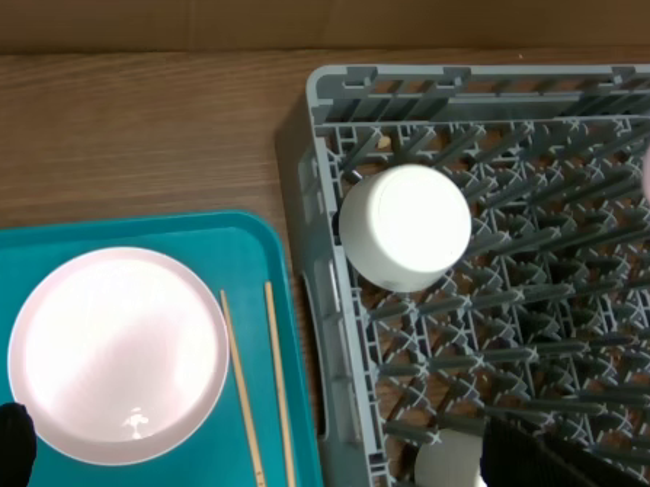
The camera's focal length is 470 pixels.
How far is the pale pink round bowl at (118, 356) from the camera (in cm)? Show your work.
Real size ~ 18.9 cm
Edges: (62, 265), (176, 446)
Apparent size = sqrt((176 - 62)**2 + (446 - 265)**2) = 214 px
Depth = focal length * real size / apparent size = 470 * 18.9 / 214 = 41.5 cm
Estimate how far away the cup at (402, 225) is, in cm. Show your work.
Real size ~ 11.3 cm
Edges: (356, 269), (451, 181)
Apparent size = sqrt((451 - 356)**2 + (269 - 181)**2) = 129 px
Depth = focal length * real size / apparent size = 470 * 11.3 / 129 = 41.2 cm
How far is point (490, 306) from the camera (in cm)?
47.3
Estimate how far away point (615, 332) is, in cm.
48.7
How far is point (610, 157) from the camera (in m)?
0.561
